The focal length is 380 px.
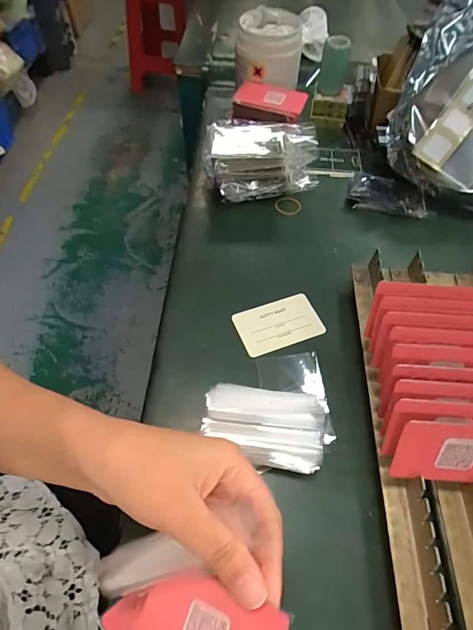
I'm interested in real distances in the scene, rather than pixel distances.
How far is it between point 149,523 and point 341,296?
0.988ft

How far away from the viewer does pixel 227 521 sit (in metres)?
0.201

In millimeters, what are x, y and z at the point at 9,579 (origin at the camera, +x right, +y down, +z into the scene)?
(-181, 212, 293)

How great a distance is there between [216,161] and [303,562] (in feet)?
1.355

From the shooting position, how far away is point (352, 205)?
49.2cm

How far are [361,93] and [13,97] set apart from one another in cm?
206.1

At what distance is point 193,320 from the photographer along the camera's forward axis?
0.393 metres

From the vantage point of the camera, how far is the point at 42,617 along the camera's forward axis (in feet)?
0.968

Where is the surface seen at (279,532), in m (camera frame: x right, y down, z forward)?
(0.024, 0.119, 0.202)

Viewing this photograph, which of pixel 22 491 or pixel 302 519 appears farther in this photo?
pixel 22 491

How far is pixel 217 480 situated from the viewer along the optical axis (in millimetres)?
208

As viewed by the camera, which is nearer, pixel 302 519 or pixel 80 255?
pixel 302 519

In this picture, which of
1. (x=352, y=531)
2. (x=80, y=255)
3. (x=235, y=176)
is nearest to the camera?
(x=352, y=531)

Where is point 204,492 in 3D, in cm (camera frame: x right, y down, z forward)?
(-1.7, 9.8, 20.5)

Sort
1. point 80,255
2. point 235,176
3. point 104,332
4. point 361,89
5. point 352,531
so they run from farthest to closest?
point 80,255 > point 104,332 > point 361,89 > point 235,176 > point 352,531

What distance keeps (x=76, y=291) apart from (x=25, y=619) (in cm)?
120.6

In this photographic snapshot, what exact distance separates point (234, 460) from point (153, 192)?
1.637m

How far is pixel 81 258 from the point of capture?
4.817ft

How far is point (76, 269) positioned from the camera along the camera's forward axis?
1.449 meters

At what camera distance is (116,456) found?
8.16 inches

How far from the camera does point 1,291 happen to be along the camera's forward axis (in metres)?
1.392

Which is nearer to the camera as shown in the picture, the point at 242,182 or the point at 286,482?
the point at 286,482

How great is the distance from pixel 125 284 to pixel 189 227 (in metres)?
1.019
